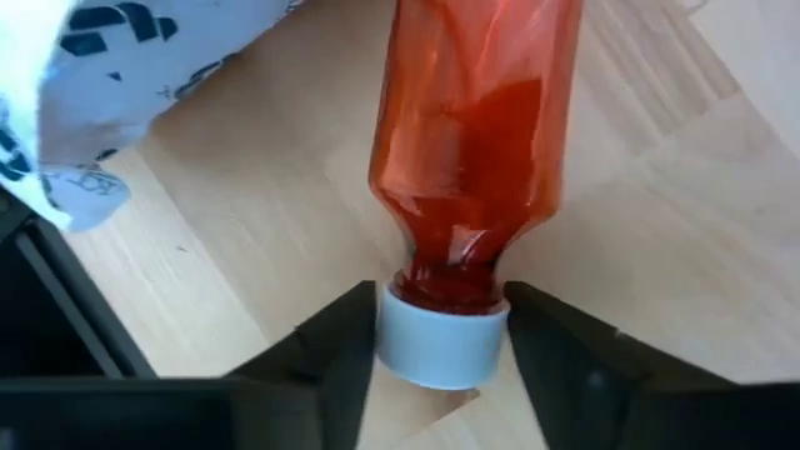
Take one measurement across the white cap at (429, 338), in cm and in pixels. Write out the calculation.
Physical span ≈ 2.7 cm
Endpoints: (376, 330), (500, 349)
Span in the image = sqrt((500 - 376)^2 + (349 - 330)^2) = 125 px
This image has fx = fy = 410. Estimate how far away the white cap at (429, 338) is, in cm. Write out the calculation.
Distance from the camera = focal length * physical span / span in the image = 410 * 2.7 / 125 = 8.9 cm
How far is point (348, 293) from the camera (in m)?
0.097
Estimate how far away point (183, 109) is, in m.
0.108
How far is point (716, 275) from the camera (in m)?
0.091
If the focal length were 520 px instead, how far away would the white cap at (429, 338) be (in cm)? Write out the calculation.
Distance from the camera = focal length * physical span / span in the image = 520 * 2.7 / 125 = 11.2 cm
